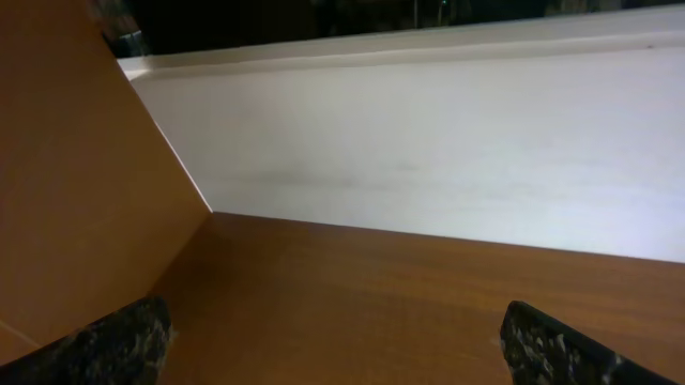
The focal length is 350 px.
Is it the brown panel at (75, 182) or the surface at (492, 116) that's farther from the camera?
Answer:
the brown panel at (75, 182)
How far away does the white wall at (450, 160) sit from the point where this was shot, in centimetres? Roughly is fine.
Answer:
58 cm
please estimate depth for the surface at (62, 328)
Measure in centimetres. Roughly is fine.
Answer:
59 cm
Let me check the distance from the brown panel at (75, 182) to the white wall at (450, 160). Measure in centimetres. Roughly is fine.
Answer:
65 cm
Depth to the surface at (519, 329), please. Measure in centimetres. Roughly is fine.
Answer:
9 cm
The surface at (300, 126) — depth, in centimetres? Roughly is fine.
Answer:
63 cm
